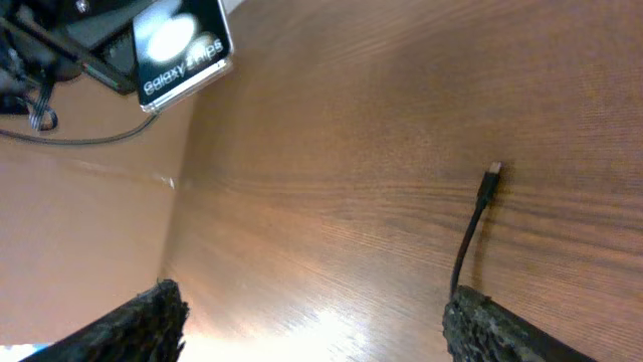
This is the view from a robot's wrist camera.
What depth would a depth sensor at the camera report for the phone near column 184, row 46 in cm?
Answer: 20.3 centimeters
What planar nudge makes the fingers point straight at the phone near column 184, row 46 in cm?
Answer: left 8.5 centimeters, up 6.3 centimeters
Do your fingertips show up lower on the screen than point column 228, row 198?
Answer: yes
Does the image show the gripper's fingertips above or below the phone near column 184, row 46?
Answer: below
